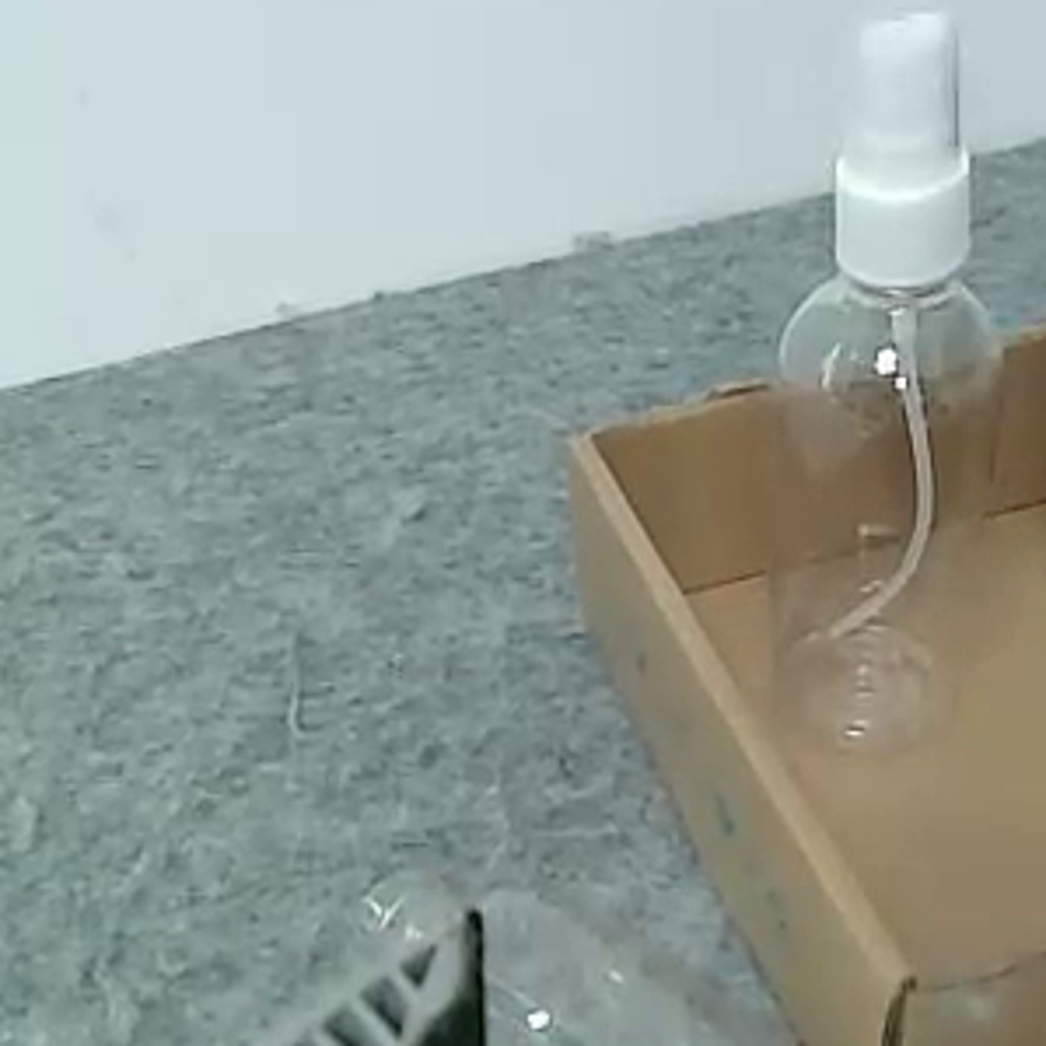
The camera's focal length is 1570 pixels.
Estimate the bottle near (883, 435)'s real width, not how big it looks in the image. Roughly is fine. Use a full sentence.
The bottle near (883, 435) is roughly 0.04 m across.

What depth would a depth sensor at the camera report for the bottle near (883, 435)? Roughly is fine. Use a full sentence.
From the lens, the bottle near (883, 435) is about 0.27 m away.

